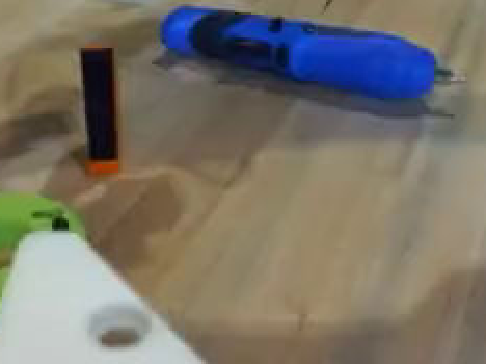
Q1. Am I right that the screwdriver at (372, 63) is wider than 6 centimetres? Yes or no?
A1. No

Q2. How far from the camera would you say the screwdriver at (372, 63) is? A rough figure will do. Don't use digits.
A2. Fifty-two centimetres

Q3. The screwdriver at (372, 63) — how long is it? A rough figure will do. Don't use digits.
A3. Twenty-three centimetres

